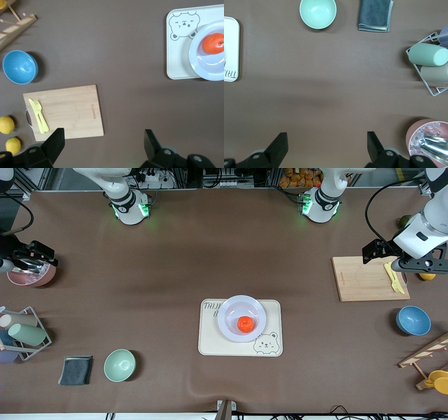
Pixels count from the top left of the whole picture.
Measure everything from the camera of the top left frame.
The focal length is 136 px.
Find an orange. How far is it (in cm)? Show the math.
Location: (213, 43)
Edge pixels: (212, 33), (212, 53)
Span in the image = 53 - 33 = 20 px
Real span ≈ 7.4 cm
Distance from the camera = focal length * real span / span in the image = 136 * 7.4 / 20 = 50.3 cm
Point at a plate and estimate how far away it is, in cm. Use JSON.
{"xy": [207, 68], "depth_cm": 54.8}
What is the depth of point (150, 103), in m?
0.589
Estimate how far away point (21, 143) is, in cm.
66.2
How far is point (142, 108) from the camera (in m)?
0.596
